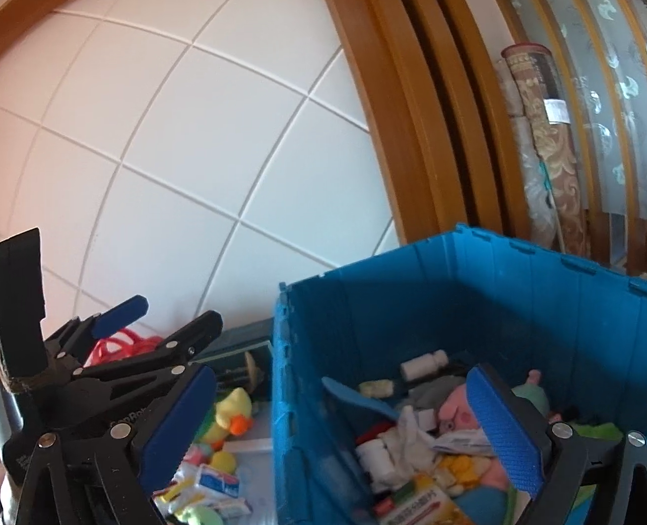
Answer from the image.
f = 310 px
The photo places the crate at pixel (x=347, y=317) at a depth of 60.9 centimeters.
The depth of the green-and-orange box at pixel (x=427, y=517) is 22.9 centimeters.
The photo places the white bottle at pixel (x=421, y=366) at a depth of 60.0 centimeters.
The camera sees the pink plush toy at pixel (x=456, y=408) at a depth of 40.3 centimeters.
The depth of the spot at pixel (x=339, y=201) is 89.3 centimeters.
